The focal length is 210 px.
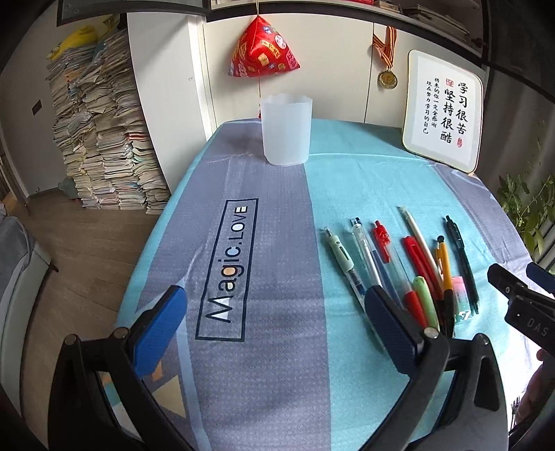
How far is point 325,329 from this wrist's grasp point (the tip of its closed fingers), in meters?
0.058

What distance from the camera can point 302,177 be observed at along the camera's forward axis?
0.921 ft

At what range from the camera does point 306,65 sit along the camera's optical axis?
507mm

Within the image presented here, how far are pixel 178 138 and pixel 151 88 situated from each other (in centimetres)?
21.8

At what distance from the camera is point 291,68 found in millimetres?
495

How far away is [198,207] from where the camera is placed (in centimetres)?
24.4

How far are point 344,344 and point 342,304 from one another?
3.4 cm

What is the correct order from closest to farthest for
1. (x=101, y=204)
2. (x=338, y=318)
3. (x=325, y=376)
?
1. (x=325, y=376)
2. (x=338, y=318)
3. (x=101, y=204)

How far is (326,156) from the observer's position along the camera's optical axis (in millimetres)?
321

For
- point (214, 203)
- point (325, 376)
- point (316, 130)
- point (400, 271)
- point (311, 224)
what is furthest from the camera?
point (316, 130)

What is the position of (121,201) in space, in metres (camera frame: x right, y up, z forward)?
(-0.939, 0.150, 1.013)

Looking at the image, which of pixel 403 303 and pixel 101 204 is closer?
pixel 403 303

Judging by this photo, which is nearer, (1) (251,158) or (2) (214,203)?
(2) (214,203)

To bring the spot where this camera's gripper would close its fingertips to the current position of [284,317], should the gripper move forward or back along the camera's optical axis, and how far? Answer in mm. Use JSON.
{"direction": "forward", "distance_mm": 23}

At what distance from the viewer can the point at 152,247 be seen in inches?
7.94

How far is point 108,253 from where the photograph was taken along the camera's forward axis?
2.717 ft

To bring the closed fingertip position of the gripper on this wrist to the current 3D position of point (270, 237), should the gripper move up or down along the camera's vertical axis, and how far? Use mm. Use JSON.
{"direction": "up", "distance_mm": 24}

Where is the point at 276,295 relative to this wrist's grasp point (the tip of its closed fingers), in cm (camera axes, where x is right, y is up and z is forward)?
(-0.1, -2.1, 3.7)

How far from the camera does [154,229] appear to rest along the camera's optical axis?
0.724 ft

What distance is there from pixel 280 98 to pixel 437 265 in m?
0.304

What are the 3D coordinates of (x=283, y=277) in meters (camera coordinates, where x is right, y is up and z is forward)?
(0.004, -0.043, 0.180)

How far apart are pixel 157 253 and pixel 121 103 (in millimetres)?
843

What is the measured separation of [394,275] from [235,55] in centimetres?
61.3

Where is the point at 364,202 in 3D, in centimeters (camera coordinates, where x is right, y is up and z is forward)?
(10.4, 2.9, 24.5)

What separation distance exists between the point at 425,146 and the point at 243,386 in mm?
466

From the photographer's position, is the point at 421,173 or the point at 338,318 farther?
the point at 421,173

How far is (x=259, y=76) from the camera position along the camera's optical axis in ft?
1.777
